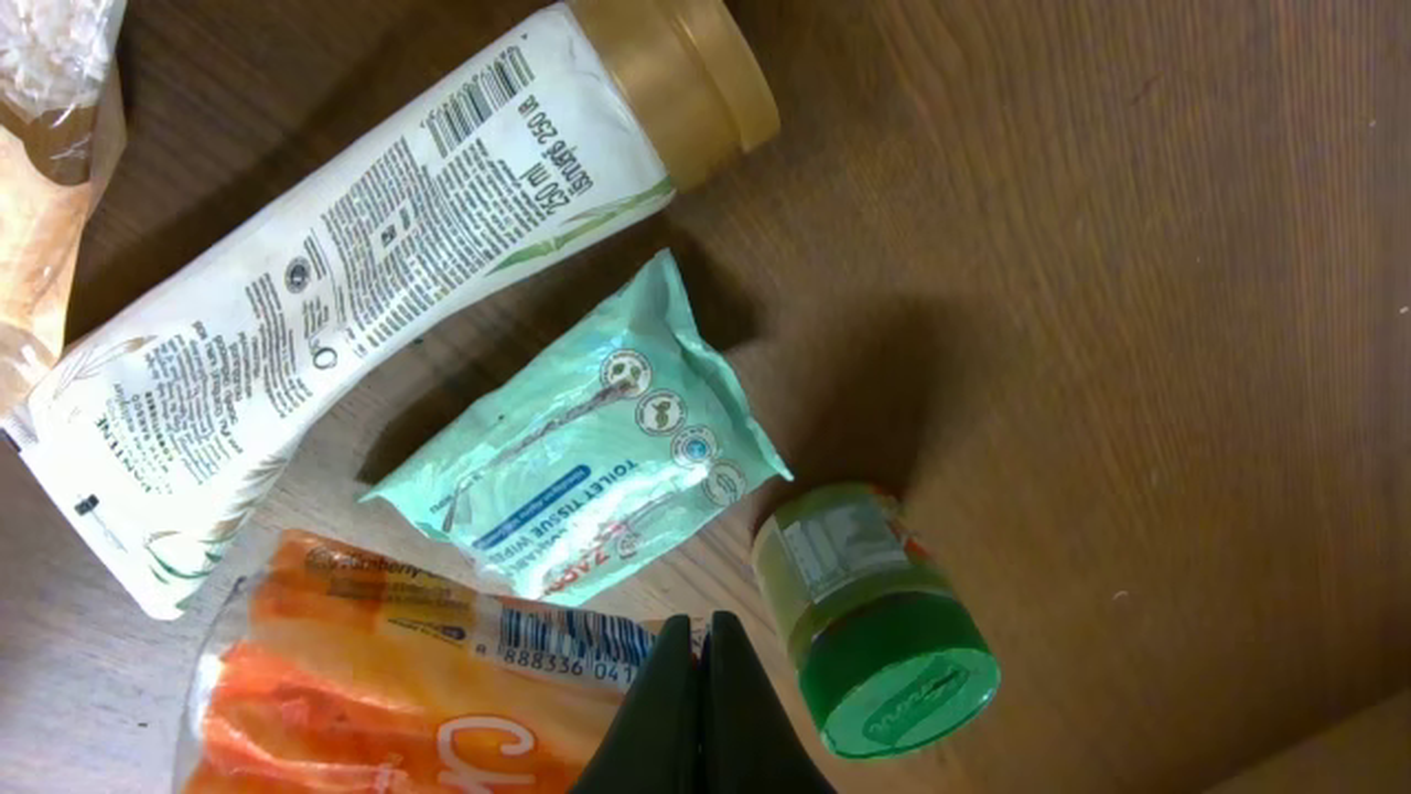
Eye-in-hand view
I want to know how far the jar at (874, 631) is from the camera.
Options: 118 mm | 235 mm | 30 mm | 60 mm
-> 235 mm
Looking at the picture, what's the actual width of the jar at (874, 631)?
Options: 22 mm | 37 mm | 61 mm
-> 61 mm
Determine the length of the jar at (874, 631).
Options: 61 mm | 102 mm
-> 102 mm
